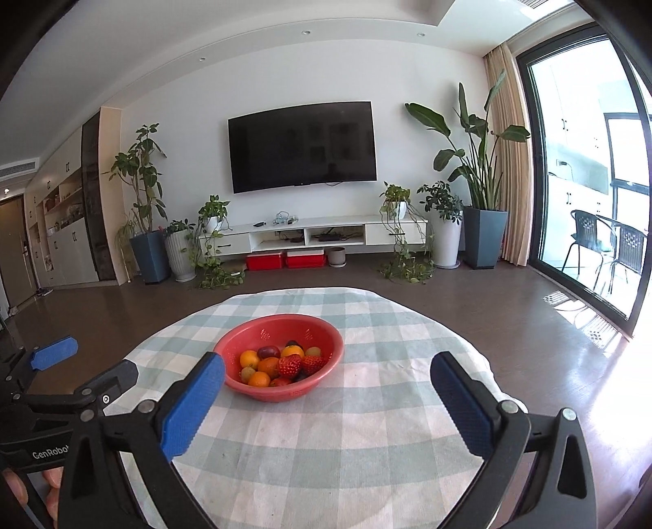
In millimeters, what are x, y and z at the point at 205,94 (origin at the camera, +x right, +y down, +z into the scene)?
(-1263, -1966, 1819)

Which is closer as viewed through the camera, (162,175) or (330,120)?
(330,120)

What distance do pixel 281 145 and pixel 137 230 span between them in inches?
73.21

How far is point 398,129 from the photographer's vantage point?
1923 mm

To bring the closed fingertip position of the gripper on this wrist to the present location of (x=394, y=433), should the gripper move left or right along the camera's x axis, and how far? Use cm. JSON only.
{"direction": "right", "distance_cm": 8.0}

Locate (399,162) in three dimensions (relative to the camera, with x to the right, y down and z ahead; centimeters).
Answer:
(67.4, -110.5, 204.2)

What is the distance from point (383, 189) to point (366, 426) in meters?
2.226

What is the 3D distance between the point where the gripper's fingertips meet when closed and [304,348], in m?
0.306

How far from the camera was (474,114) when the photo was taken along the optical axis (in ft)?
5.922

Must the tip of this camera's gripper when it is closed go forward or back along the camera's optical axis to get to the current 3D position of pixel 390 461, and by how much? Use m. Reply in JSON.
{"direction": "forward", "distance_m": 0.090}

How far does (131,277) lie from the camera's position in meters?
2.427

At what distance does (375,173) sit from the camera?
6.793 feet

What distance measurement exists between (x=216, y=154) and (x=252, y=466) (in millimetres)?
2583

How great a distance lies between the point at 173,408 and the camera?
6.4 centimetres

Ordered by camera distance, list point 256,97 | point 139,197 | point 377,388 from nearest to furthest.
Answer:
point 377,388 → point 256,97 → point 139,197

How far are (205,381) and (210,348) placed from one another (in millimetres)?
403

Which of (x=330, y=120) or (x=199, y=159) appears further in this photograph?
(x=199, y=159)

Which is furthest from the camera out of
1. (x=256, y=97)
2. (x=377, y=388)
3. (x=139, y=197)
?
(x=139, y=197)

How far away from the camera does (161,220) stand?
2.222m

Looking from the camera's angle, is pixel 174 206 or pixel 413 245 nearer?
pixel 413 245

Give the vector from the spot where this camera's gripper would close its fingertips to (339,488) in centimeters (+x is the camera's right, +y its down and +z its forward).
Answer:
(1.2, 17.7, 6.5)

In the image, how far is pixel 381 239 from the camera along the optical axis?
1.997 m

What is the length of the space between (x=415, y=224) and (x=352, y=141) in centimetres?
92.8

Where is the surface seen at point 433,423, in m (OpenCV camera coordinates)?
(0.133, 0.176, 0.255)

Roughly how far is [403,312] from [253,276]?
6.071 feet

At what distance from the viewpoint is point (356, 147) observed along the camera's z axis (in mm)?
1987

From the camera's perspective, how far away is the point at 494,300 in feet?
4.829
